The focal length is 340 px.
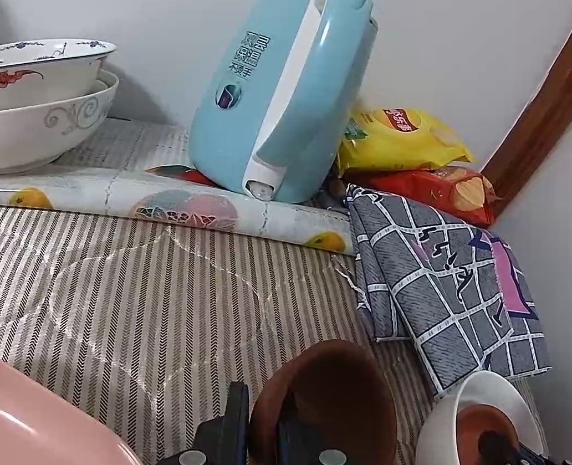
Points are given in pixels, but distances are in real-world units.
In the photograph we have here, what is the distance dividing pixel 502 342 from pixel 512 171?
0.36 m

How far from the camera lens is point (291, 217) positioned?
0.918 ft

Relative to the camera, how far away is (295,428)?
0.08m

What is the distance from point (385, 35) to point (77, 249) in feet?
1.37

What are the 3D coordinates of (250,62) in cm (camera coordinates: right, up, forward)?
(-2.6, 14.1, 25.5)

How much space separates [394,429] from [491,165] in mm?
567

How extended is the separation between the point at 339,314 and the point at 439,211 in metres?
0.15

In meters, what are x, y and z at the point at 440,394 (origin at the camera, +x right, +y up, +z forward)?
(0.111, -0.106, 0.201)

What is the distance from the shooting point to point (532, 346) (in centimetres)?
30.1

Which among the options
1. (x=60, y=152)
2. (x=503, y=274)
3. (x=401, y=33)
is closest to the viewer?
(x=60, y=152)

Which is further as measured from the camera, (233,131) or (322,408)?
(233,131)

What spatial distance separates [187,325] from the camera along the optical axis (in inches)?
7.90

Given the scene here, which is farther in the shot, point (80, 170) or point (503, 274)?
point (503, 274)

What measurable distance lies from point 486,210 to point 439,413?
0.780ft

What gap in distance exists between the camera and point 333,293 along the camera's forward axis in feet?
0.91

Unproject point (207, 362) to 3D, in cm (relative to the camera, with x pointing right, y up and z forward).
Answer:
(-4.7, -7.6, 18.7)

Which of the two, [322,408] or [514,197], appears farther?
[514,197]

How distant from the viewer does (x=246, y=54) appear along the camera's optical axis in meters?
0.26

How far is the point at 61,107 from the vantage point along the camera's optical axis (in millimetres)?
195

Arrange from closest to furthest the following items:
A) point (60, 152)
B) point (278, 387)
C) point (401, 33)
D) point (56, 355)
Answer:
point (278, 387)
point (56, 355)
point (60, 152)
point (401, 33)

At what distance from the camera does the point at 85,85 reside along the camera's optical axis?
234 mm

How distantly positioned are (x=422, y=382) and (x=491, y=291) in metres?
0.14

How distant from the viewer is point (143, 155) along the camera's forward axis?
0.32 m
